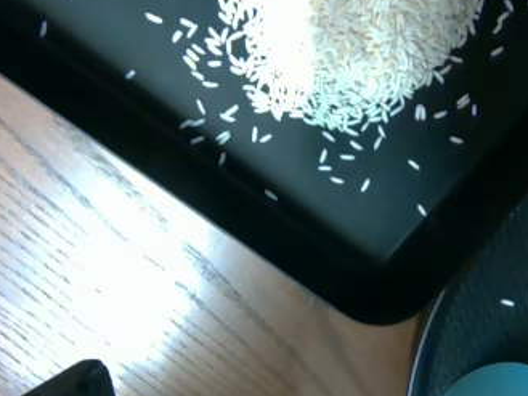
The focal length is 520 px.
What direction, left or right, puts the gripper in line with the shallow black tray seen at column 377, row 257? right
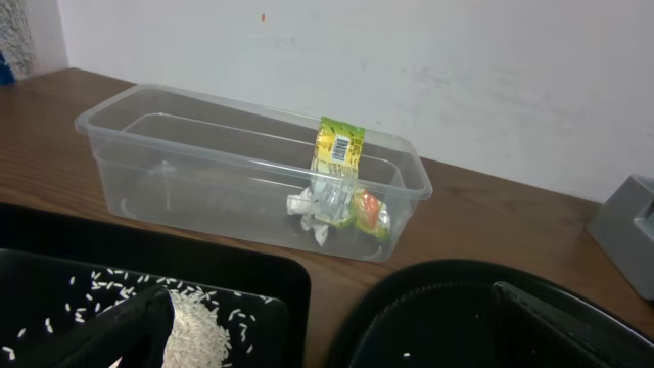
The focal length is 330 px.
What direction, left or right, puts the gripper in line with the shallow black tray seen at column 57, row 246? left
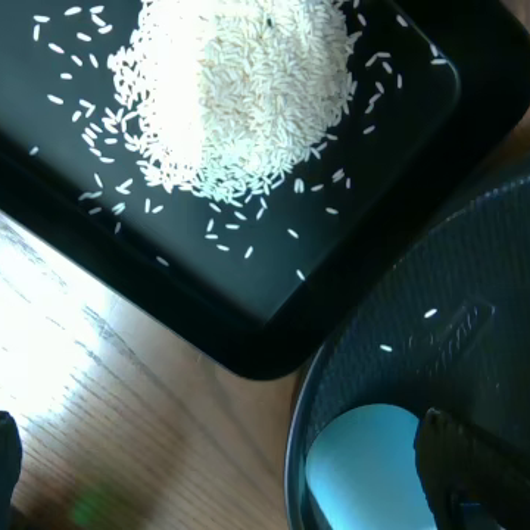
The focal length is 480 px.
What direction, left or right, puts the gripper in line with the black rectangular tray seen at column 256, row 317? right
